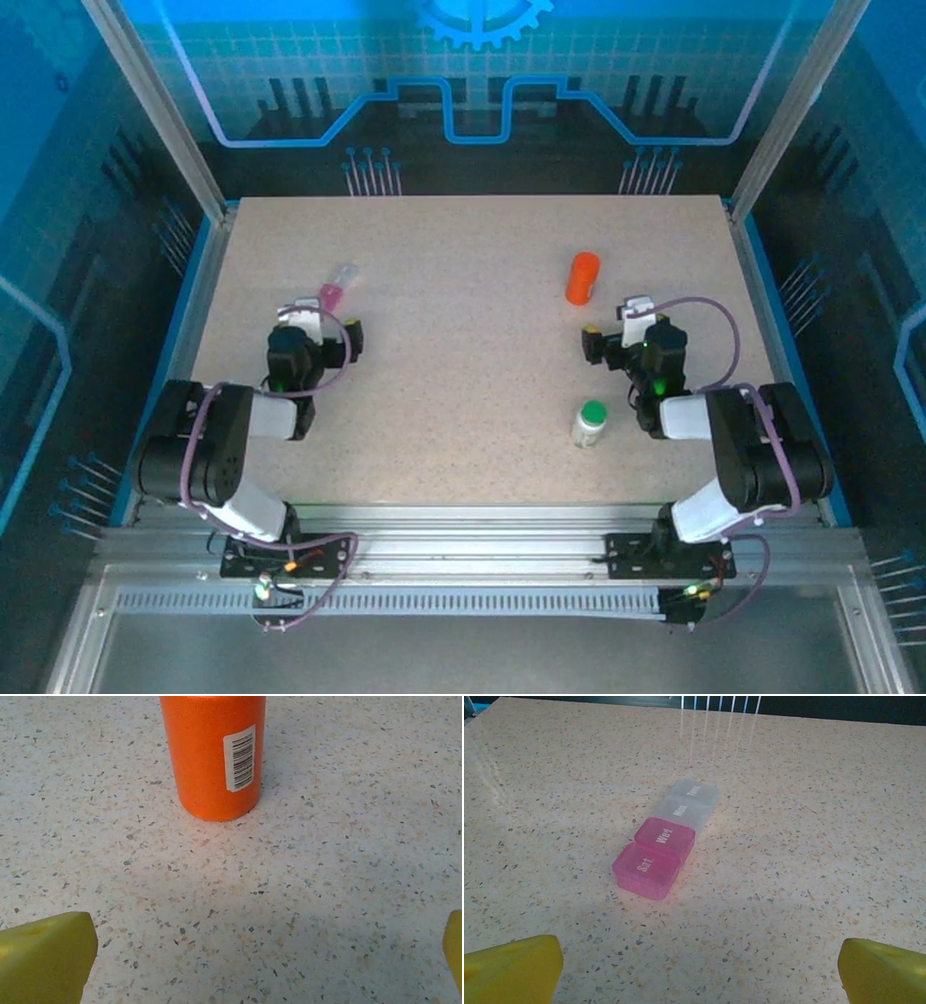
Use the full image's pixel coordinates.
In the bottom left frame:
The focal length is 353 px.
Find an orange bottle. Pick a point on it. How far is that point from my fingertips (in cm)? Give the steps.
Where the fingertips would meet: pixel (268, 929), depth ≈ 9.3 cm
Orange bottle: pixel (211, 709), depth ≈ 15.2 cm
Forward = object depth - fingertip depth = 15.2 - 9.3 = 5.9 cm
Right of the fingertips ≈ -2.4 cm
Down from the fingertips ≈ -7.3 cm
Distance = sqrt(forward^2 + right^2 + down^2) = sqrt(5.9^2 + (-2.4)^2 + (-7.3)^2) = 9.7 cm
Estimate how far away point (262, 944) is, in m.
0.166
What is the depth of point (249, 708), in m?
0.160
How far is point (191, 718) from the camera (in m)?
0.156
